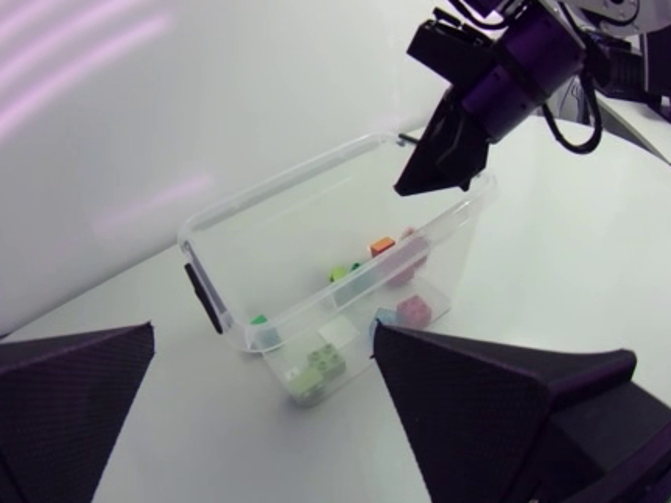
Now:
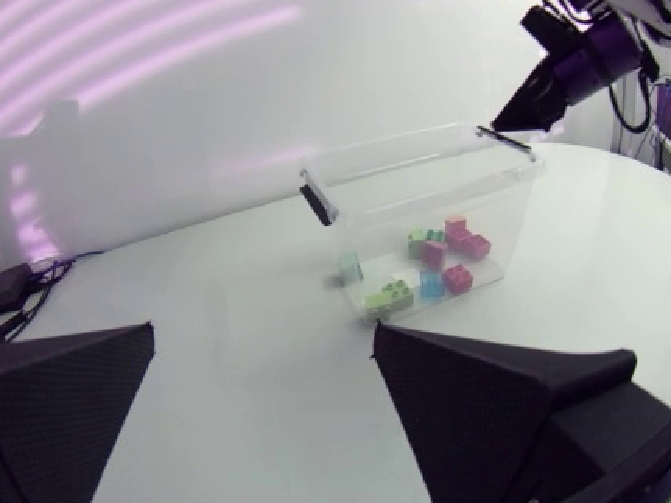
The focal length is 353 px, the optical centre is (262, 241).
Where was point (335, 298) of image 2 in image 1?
[258, 372]
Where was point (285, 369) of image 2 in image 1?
[218, 472]
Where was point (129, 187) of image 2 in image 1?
[15, 261]
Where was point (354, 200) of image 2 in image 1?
[257, 253]
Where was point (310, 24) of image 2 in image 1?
[182, 33]
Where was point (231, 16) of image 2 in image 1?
[88, 42]
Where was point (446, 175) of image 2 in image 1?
[365, 196]
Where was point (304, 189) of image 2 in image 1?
[188, 269]
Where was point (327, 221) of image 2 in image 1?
[219, 327]
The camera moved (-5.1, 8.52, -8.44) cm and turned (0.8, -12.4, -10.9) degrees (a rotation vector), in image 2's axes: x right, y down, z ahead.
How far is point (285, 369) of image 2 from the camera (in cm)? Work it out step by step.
Same point in image 1: (218, 472)
Lens distortion: too large to triangulate
Depth by eye ~ 39.6 cm
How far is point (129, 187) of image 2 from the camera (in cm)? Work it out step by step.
Same point in image 1: (15, 261)
Lens distortion: too large to triangulate
Depth by eye ~ 72.2 cm
